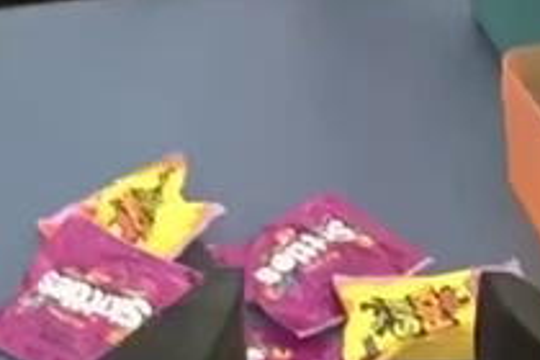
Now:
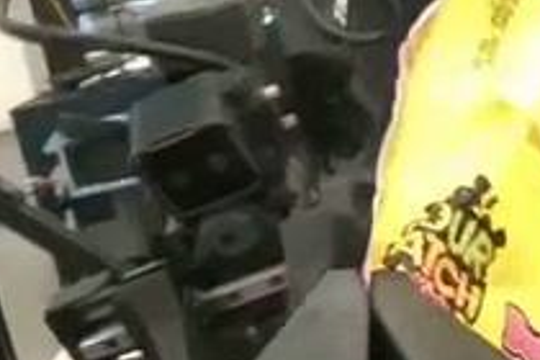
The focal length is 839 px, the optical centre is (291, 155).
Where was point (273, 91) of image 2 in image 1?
out of view
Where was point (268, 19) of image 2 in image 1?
out of view
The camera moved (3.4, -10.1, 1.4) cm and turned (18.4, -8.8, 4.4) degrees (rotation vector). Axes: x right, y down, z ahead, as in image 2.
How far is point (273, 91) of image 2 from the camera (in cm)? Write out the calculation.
Same point in image 1: out of view, so can't triangulate
Depth by eye ≈ 40.1 cm
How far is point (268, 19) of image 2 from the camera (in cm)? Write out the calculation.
Same point in image 1: out of view, so can't triangulate
Depth by eye ≈ 40.1 cm
